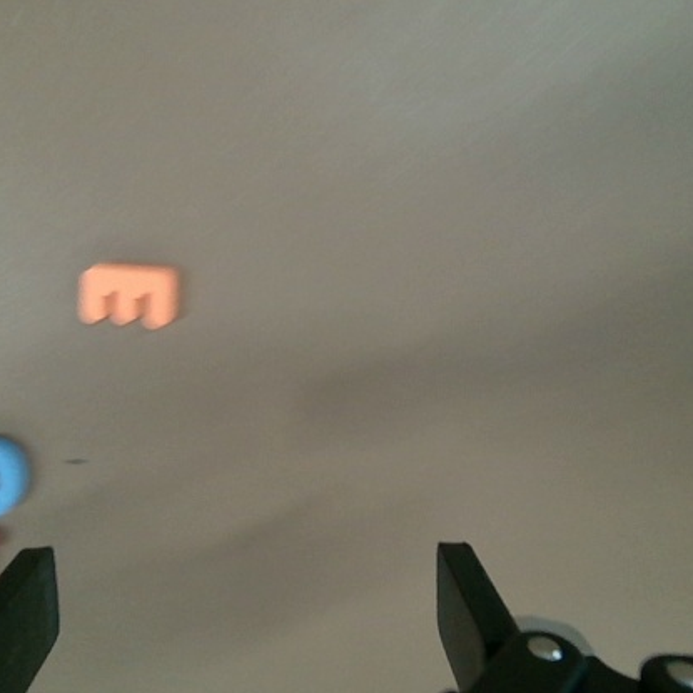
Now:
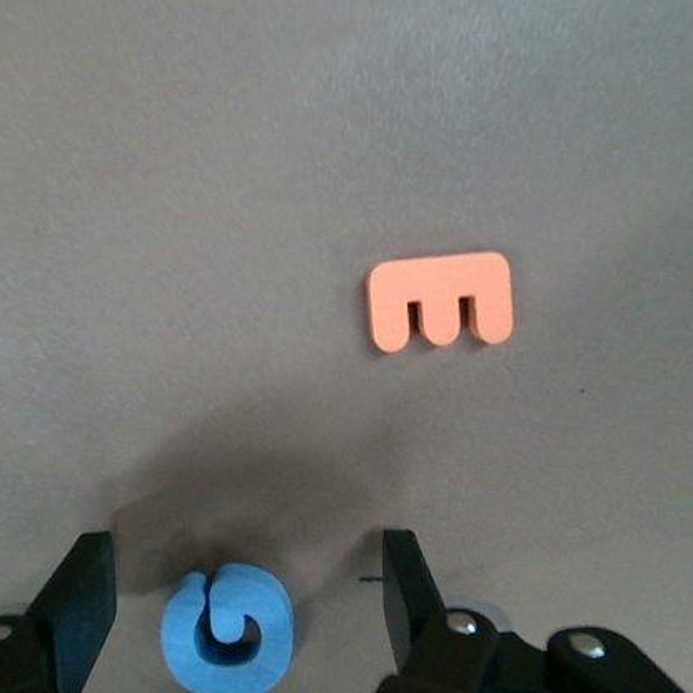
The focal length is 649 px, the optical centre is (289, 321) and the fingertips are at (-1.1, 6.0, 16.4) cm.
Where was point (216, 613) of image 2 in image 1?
out of view
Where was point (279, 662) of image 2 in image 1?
[11, 499]
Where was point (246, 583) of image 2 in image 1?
out of view
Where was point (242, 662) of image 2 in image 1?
out of view
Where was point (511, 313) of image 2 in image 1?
[173, 308]
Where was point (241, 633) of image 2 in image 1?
out of view
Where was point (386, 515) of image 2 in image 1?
[81, 424]
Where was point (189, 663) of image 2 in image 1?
out of view
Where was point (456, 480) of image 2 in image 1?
[119, 407]
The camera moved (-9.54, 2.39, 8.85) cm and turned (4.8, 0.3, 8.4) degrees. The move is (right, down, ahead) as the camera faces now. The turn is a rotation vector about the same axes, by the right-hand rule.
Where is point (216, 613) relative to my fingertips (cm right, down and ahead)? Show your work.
In image 1: out of view, so can't triangulate
Depth by eye ≈ 15.0 cm
Right of the camera = (x - centre x) * depth / focal length = (216 - 289) * 15.0 / 649 = -1.7 cm
Down from the camera = (y - centre y) * depth / focal length = (613 - 321) * 15.0 / 649 = 6.7 cm
From the fingertips = (right, down, depth) - fingertips = (-1.7, 6.7, 15.0) - (-1.1, 6.0, 16.4) = (-0.6, 0.7, -1.4) cm
If I closed now, would that point be between the fingertips? yes
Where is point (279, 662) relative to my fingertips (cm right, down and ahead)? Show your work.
In image 1: (11, 499)
Lens distortion: small
Corrected for the turn = (11, 499) rotated by (-4.8, -0.3, -8.4) degrees = (33, 600)
Disparity in x = 33 - 279 = -246 px
Pixels from centre = 33 - 289 = -256 px
Depth = (focal length * move right - pixels from centre * move ahead) / disparity = (649 * (-9.54) - (-256) * 8.85) / (-246) = (-6191.46 - (-2265.6)) / (-246) = -3925.86 / (-246) = 16.0 cm
Right of the camera = (x - centre x) * depth / focal length = (279 - 289) * 16.0 / 649 = -0.2 cm
Down from the camera = (y - centre y) * depth / focal length = (662 - 321) * 16.0 / 649 = 8.4 cm
From the fingertips = (right, down, depth) - fingertips = (-0.2, 8.4, 16.0) - (-1.1, 6.0, 16.4) = (0.9, 2.4, -0.4) cm
If I closed now, would that point be between the fingertips? no
